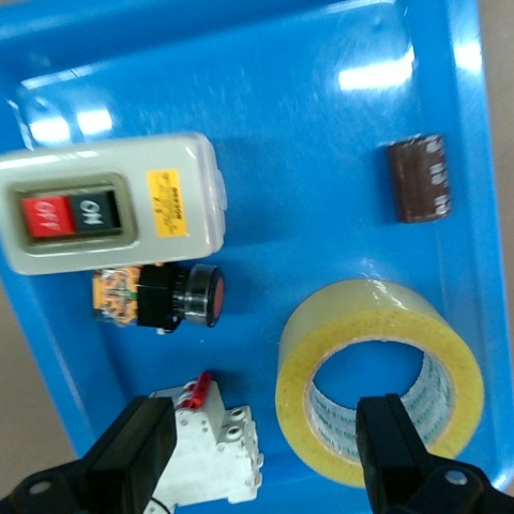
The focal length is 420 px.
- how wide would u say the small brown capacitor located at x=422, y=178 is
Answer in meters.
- 0.029 meters
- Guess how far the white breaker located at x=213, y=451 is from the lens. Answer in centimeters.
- 24.1 centimeters
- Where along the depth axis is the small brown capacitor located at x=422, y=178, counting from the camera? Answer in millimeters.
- 212 millimeters
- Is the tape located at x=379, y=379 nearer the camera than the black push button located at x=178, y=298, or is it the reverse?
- The black push button
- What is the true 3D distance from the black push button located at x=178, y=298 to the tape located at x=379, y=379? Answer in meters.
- 0.142 meters
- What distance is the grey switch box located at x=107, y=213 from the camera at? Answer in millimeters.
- 183 millimeters
